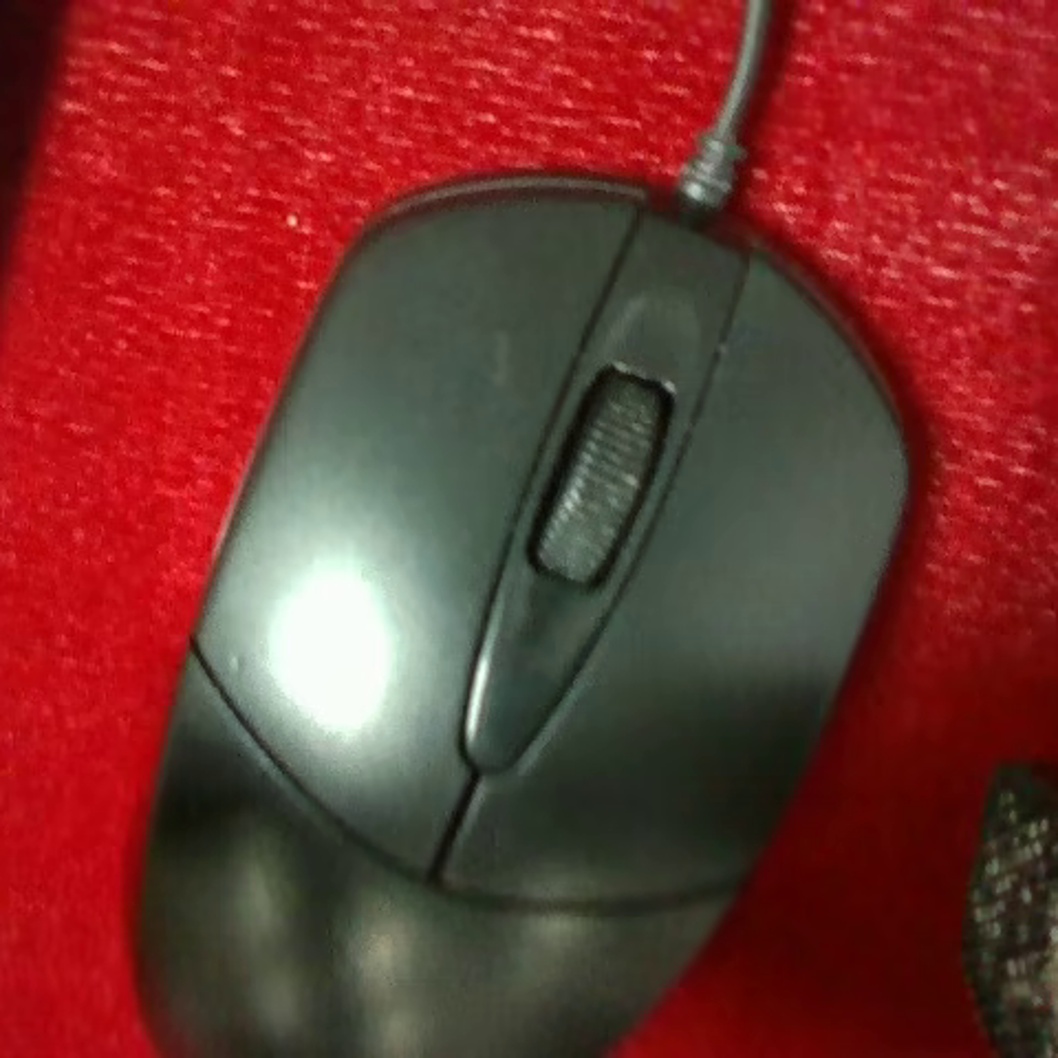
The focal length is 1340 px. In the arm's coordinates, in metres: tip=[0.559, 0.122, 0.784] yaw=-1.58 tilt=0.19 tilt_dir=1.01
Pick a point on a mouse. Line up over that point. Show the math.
Mouse: at (565, 519)
Spot straight below the gripper: (429, 862)
Gap right in the image ≈ 0.010 m
Gap up in the image ≈ 0.031 m
Image right, in the arm's axes = (cos(yaw), sin(yaw)) = (cos(-1.58), sin(-1.58)) = (-0.009, -1.000)
Image up, in the arm's axes = (-sin(yaw), cos(yaw)) = (1.000, -0.009)
Move = gap right * image right + gap up * image up = 0.010 * (-0.009, -1.000) + 0.031 * (1.000, -0.009) = (0.031, -0.010) m
New position = tip + move = (0.559, 0.122) + (0.031, -0.010) = (0.590, 0.112) m
Distance to move = sqrt(0.031^2 + (-0.010)^2) = 0.033 m
Lined up already (within 0.02 m)? 0.033 >= 0.02, so no
